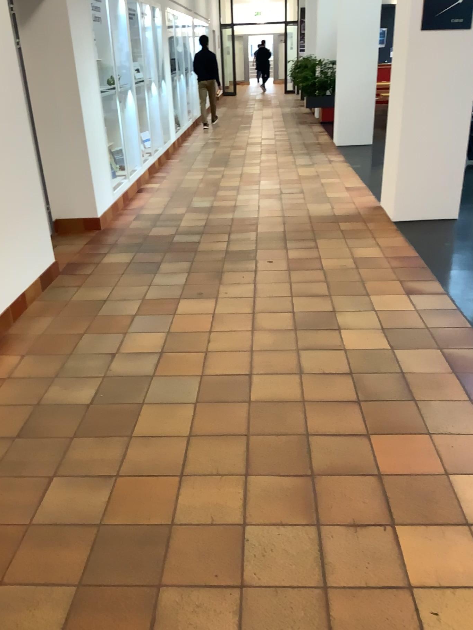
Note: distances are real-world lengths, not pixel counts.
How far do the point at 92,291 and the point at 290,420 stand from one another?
205cm

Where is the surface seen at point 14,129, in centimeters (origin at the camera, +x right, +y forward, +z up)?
(-138, 346, 115)

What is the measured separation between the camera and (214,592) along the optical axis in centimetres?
167

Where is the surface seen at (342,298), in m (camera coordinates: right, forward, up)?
(0.69, 3.64, 0.11)

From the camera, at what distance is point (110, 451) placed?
2.30 metres

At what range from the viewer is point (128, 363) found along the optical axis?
2975 mm

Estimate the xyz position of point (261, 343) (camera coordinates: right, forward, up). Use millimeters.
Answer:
(142, 3132, -157)

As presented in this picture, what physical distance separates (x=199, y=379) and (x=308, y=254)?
1971 mm

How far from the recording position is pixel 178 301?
3709 millimetres

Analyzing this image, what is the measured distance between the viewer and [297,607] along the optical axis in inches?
63.9

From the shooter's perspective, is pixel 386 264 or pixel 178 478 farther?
pixel 386 264

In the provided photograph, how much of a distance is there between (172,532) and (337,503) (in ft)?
1.92

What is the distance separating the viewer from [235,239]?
190 inches

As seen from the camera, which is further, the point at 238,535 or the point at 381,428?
the point at 381,428

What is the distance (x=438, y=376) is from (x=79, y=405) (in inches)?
68.6

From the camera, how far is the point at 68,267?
14.4 feet

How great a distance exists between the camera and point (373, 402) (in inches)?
101

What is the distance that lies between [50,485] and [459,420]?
170cm

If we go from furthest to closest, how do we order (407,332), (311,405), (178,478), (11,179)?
1. (11,179)
2. (407,332)
3. (311,405)
4. (178,478)

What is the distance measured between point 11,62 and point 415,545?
3.40 metres

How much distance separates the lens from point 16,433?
244 cm

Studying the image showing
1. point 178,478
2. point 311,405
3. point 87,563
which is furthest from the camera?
point 311,405
